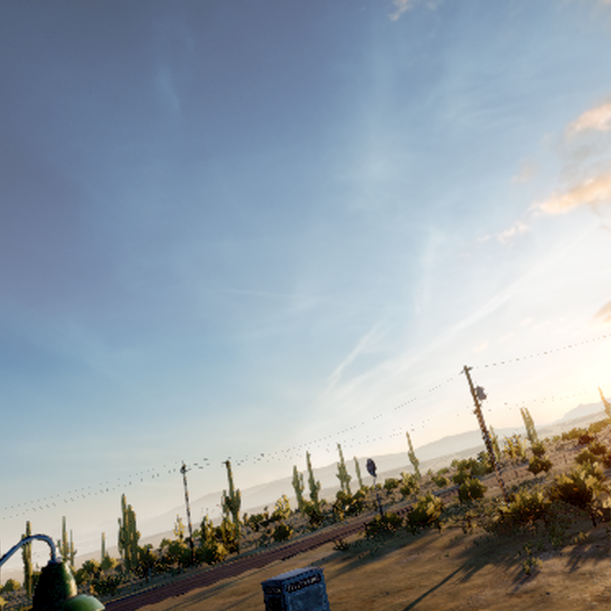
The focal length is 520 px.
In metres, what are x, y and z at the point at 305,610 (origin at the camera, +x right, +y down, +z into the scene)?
(0.10, 6.25, 11.19)

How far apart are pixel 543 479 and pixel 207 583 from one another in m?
28.1

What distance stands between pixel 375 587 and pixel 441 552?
480 cm

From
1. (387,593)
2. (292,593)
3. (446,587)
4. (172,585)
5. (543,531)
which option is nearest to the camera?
(292,593)

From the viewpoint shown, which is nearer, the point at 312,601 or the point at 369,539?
the point at 312,601

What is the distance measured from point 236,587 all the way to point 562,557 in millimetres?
18251

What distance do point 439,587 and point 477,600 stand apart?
2869 mm

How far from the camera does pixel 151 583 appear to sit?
42.3 meters

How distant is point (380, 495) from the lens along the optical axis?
8050cm

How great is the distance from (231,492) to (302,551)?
3129cm

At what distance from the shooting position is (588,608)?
13.0 m

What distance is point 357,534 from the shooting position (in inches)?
1451

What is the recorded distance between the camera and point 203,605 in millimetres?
27008

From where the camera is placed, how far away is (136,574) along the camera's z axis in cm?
5320

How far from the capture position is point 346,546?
32582 millimetres

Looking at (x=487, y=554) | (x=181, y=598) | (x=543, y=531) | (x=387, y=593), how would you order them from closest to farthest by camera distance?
(x=387, y=593), (x=487, y=554), (x=543, y=531), (x=181, y=598)

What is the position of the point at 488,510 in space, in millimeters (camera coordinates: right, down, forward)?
(11824, 12928, 32931)

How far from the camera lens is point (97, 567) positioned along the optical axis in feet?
232

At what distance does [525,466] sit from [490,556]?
159 ft

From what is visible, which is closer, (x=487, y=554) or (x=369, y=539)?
(x=487, y=554)

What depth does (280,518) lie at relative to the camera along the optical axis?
8074 cm

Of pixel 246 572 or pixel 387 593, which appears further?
pixel 246 572

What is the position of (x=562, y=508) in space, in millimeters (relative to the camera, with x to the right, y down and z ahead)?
(13511, 10536, 26668)
